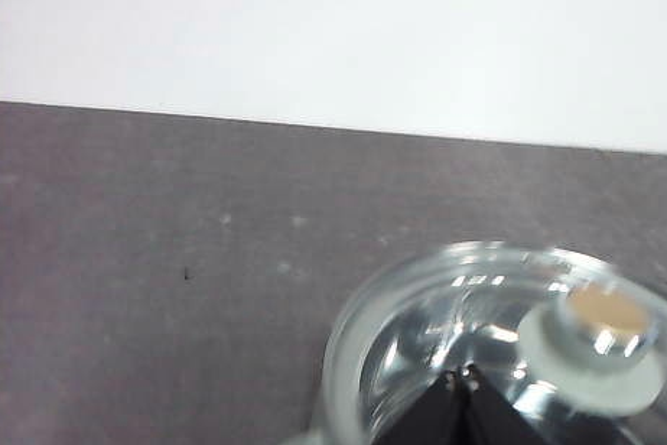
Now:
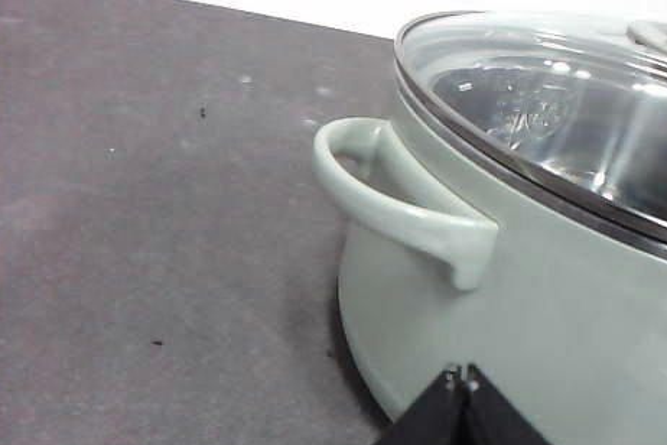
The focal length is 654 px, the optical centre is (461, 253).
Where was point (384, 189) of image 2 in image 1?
out of view
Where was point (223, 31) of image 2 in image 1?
[205, 154]
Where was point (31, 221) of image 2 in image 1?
[40, 442]
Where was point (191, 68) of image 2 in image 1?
[176, 213]
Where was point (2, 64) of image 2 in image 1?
[4, 240]
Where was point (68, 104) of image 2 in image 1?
[66, 285]
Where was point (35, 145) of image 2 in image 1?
[39, 344]
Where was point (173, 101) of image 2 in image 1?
[160, 263]
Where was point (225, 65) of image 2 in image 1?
[208, 203]
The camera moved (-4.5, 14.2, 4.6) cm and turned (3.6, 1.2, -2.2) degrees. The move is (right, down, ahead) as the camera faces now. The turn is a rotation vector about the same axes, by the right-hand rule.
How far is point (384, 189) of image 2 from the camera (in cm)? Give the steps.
Match in image 1: out of view, so can't triangulate
Depth by eye ≈ 22.2 cm
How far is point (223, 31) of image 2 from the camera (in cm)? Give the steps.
Match in image 1: (205, 154)
Lens distortion: small
Without the rotation = (205, 154) rotated by (-3.6, -1.2, 2.2) degrees = (194, 185)
Shift in y = 185 - 31 = 154 px
Pixels from centre = 185 - 253 = -68 px
Depth = (focal length × move down - pixels from centre × move ahead) / shift = (654 × 14.2 - (-68) × 4.6) / 154 = (9286.8 - (-312.8)) / 154 = 9599.6 / 154 = 62.3 cm
